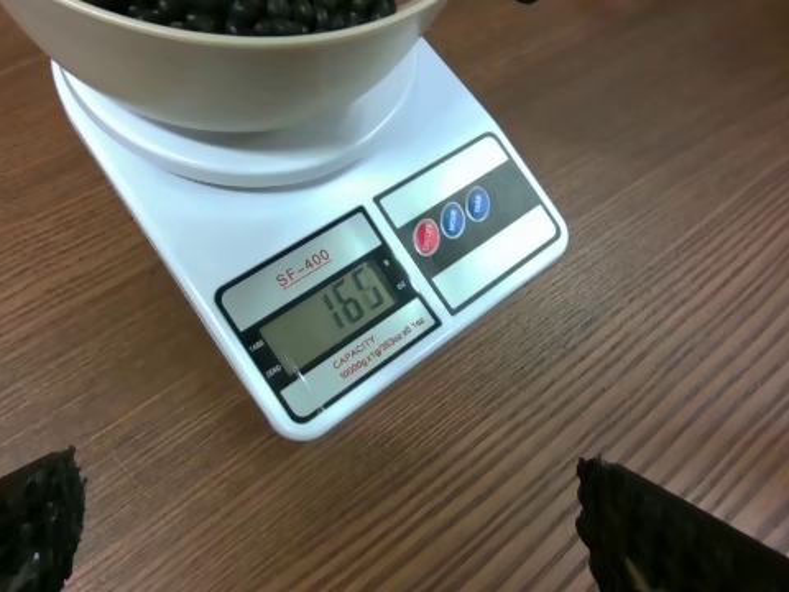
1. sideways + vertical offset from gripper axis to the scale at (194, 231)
left 53 millimeters, then up 9 millimeters
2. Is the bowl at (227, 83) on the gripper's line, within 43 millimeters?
no
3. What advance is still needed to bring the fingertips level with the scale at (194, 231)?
approx. 112 millimeters
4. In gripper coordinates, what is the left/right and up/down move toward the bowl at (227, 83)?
left 29 millimeters, then up 61 millimeters
